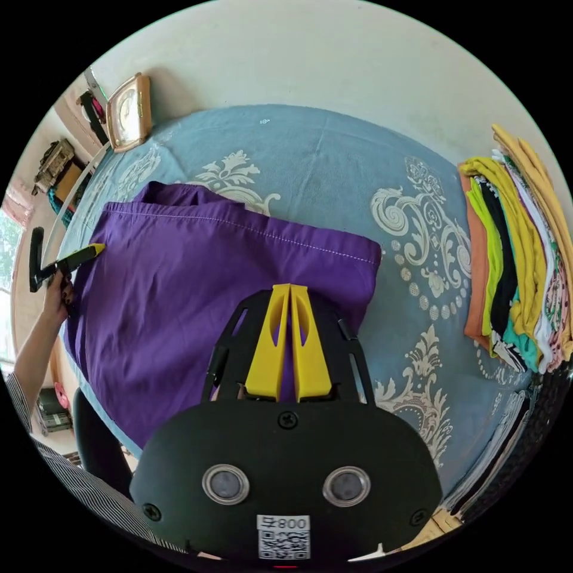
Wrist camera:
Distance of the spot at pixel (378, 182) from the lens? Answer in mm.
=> Approximately 209 mm.
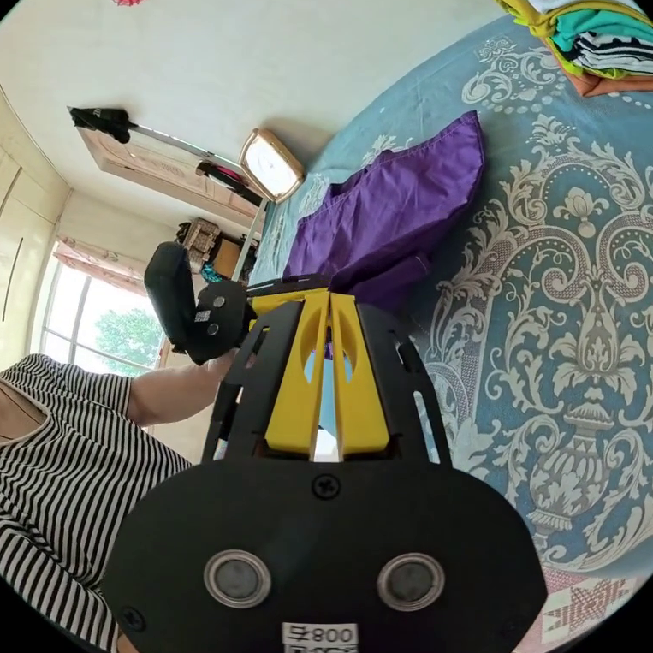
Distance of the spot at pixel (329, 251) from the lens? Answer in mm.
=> Approximately 483 mm.
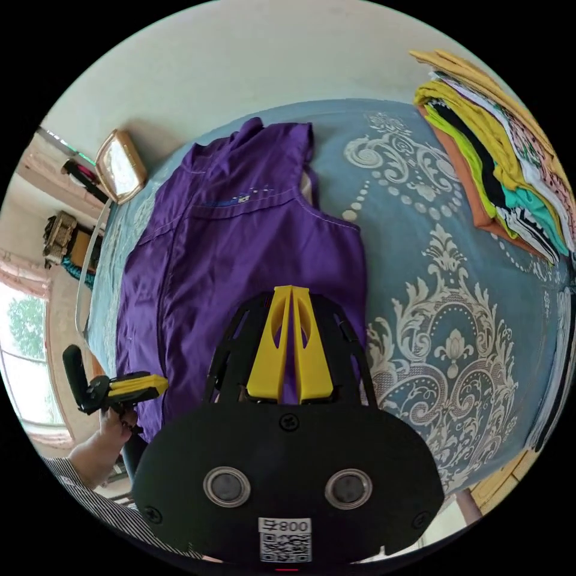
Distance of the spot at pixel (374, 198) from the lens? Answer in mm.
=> Approximately 188 mm.
